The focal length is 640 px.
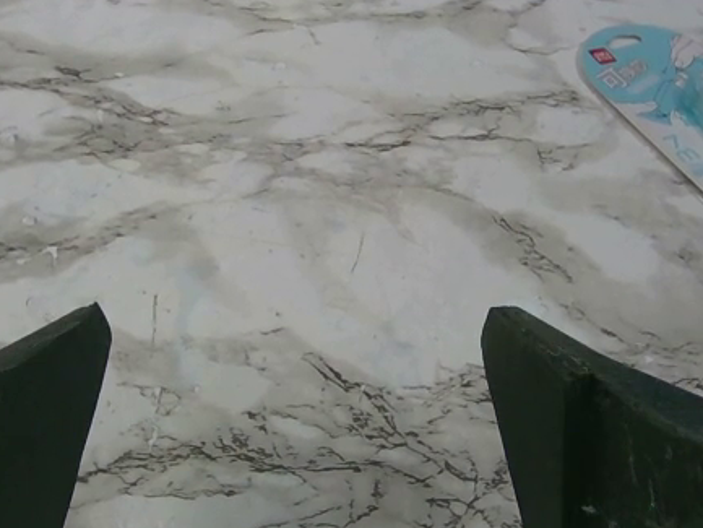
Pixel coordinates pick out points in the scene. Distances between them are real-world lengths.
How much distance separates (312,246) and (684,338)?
14.9cm

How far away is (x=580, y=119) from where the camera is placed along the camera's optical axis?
12.52 inches

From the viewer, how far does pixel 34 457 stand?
0.109m

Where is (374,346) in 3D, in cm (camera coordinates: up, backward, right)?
(-3.1, -23.9, 0.8)

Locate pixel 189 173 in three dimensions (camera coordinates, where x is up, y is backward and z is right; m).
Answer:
(0.040, -0.278, -0.072)

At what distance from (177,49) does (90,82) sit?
48 mm

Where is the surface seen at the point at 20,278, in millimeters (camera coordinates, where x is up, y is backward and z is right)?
(-6, -241, -128)

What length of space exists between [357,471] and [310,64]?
0.206m

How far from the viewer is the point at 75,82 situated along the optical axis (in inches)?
11.96

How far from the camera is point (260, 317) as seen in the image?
0.242 m

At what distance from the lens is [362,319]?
9.65 inches

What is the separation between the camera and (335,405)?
225 millimetres

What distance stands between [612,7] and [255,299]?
283mm

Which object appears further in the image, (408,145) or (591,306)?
(408,145)

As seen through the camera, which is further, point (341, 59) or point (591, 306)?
point (341, 59)

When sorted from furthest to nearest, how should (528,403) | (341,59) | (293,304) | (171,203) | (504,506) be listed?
(341,59), (171,203), (293,304), (504,506), (528,403)

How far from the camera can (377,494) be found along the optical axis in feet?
0.688

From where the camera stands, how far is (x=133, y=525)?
197 millimetres

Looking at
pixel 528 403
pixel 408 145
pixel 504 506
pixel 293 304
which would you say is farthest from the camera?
pixel 408 145

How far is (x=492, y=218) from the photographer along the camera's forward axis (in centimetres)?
27.8

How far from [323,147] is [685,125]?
0.590 ft

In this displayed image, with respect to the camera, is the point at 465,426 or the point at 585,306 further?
the point at 585,306
